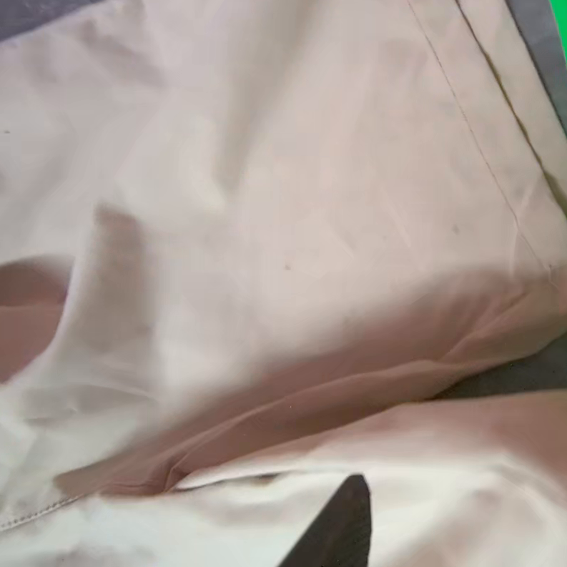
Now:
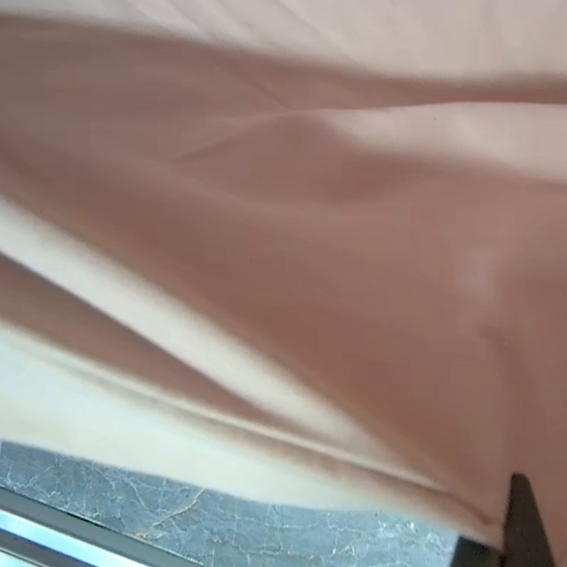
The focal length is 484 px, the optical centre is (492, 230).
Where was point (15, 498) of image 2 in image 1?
out of view
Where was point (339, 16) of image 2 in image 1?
out of view
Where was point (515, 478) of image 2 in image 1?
on the gripper
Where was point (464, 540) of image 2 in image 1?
on the gripper
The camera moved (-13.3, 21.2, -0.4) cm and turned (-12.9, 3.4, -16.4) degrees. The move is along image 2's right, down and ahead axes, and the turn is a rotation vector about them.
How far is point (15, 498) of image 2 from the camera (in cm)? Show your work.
In image 1: out of view, so can't triangulate
Depth by eye ≈ 24.6 cm
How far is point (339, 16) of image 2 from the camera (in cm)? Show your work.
In image 1: out of view, so can't triangulate
Depth by eye ≈ 22.4 cm
